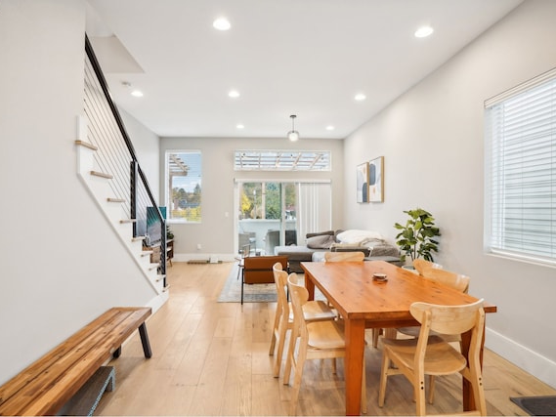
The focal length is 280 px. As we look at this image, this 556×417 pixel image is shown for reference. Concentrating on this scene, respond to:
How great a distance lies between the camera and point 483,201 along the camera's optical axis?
2.81m

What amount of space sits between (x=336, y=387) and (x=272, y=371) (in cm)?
51

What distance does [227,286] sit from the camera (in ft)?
15.5

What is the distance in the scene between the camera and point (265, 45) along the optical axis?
2956 millimetres

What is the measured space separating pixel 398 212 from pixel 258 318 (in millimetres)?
2714

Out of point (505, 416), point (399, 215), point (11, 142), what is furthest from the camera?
point (399, 215)

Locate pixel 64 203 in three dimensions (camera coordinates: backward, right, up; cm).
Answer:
(-186, -145, 3)

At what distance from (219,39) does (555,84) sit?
2861 millimetres

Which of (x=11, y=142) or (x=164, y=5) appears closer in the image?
(x=11, y=142)

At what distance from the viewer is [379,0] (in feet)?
7.67

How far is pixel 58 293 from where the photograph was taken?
178 centimetres

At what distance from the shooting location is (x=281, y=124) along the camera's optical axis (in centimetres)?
584

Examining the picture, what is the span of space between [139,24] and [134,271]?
2.42m

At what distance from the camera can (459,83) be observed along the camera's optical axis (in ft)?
10.2

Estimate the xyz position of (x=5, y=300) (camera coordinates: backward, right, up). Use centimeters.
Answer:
(-139, -139, -47)

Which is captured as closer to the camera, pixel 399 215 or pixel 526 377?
pixel 526 377

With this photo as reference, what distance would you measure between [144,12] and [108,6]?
0.28 m

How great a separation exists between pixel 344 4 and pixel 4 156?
2611 millimetres

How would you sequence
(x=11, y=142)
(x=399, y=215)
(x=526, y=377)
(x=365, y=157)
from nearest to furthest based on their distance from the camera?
(x=11, y=142), (x=526, y=377), (x=399, y=215), (x=365, y=157)

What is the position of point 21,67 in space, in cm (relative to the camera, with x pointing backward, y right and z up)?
(-151, -142, 78)

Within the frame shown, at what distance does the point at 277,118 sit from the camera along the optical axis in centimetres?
545

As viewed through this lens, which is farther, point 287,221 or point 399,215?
point 287,221

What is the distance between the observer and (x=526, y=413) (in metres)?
1.85
